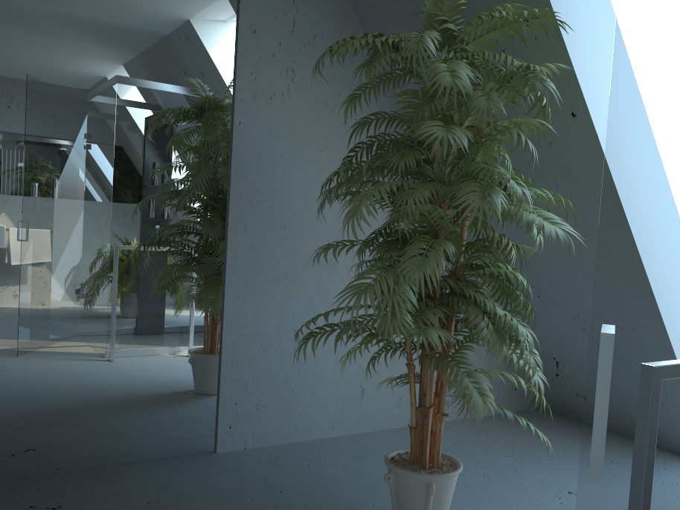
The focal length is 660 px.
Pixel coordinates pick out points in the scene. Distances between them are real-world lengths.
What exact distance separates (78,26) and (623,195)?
254 cm

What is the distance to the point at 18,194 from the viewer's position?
259 centimetres

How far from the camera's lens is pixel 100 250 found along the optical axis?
2.76m

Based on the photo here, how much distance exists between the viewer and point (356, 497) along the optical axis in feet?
8.74

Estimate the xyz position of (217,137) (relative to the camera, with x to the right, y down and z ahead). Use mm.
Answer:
(-554, -534, 3003)

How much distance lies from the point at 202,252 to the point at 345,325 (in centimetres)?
108

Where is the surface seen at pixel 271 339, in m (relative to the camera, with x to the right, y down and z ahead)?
(-0.33, 0.41, 3.20)

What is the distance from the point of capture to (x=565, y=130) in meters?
2.77

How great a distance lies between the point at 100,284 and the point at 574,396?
275 cm

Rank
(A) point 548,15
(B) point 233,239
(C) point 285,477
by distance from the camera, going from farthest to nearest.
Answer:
(B) point 233,239 > (C) point 285,477 > (A) point 548,15

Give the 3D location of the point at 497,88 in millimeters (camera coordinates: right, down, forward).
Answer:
(509, -540, 2139)

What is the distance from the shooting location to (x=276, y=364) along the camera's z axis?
10.6 ft

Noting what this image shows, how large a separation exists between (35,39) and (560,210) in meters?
2.35

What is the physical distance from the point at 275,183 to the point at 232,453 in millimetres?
1294

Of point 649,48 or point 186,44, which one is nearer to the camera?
point 649,48

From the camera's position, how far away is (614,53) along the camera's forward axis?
69cm

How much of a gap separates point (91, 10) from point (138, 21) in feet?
0.61

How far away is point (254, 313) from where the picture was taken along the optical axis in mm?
3142

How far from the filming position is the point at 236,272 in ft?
10.1

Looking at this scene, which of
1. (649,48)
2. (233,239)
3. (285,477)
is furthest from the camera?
(233,239)

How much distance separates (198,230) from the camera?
2.98 m

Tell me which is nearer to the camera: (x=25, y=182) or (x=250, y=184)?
(x=25, y=182)

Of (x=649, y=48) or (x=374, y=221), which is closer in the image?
(x=649, y=48)
